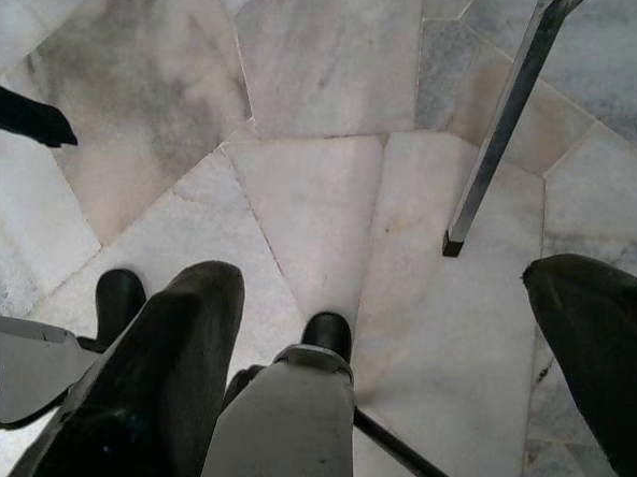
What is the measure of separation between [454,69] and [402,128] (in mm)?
114

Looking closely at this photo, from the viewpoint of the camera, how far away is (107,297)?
61.8 centimetres

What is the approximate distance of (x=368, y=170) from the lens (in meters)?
0.629

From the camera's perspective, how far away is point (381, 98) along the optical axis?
628 mm

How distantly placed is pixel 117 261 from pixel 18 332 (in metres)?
0.264

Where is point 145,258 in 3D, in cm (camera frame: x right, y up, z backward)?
(-25.5, -2.9, -64.4)

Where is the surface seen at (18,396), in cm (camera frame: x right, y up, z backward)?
(-25.8, -13.6, -37.8)

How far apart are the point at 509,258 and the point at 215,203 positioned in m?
0.431

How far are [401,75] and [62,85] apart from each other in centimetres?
51.2

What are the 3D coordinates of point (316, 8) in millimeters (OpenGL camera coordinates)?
(-2, 341, -634)

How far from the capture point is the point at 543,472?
0.599 metres

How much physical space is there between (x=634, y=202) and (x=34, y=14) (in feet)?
3.056

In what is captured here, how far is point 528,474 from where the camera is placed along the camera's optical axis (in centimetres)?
60.1

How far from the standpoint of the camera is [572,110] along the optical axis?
613mm

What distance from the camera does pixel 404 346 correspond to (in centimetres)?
61.8

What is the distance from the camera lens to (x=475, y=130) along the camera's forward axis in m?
0.620

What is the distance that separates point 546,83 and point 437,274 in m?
0.318

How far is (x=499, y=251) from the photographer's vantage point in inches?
24.13
